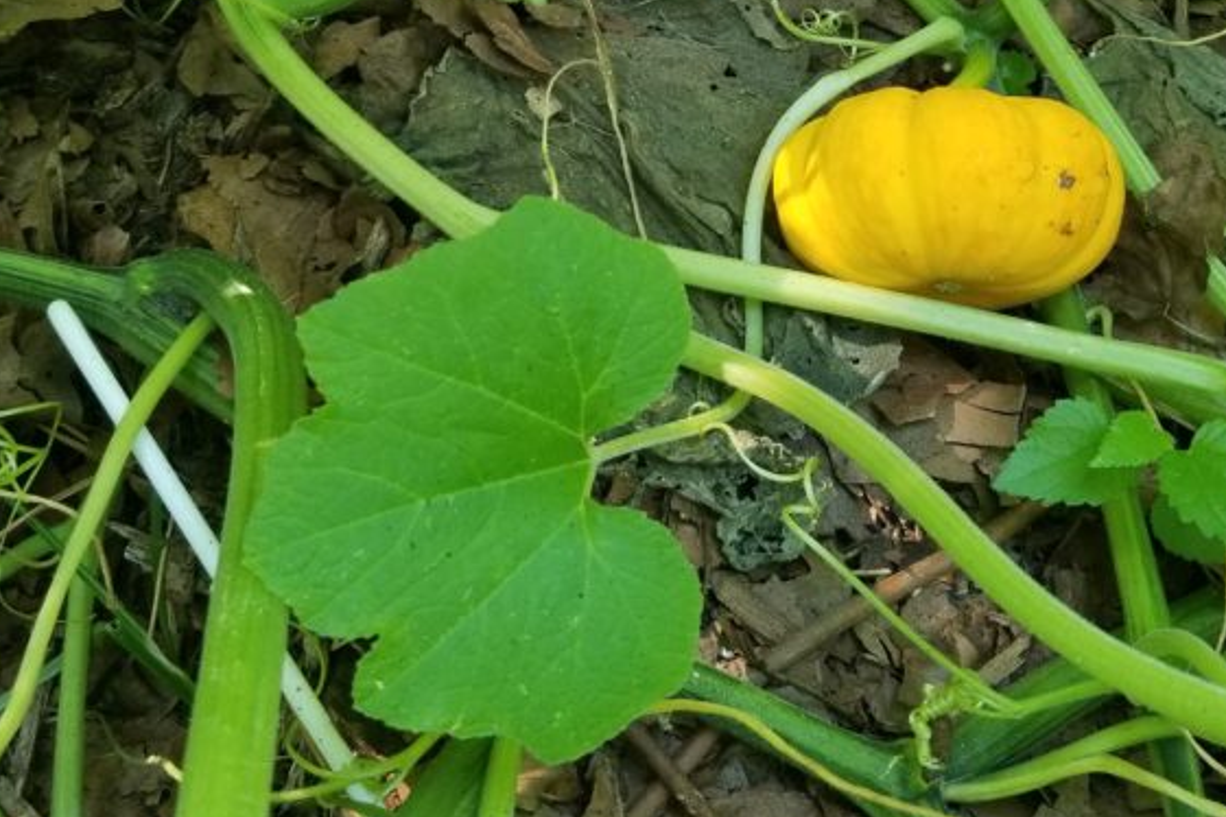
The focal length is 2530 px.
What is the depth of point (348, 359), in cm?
58.3
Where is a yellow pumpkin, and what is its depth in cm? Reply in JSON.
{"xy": [949, 195], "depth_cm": 67.1}
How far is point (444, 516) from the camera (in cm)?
58.4
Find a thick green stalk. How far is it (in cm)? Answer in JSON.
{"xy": [700, 269], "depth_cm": 67.2}
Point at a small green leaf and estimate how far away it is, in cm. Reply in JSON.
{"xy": [486, 486], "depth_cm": 59.0}
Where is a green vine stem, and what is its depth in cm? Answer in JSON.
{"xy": [1058, 619], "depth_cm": 59.2}
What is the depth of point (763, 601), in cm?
69.7
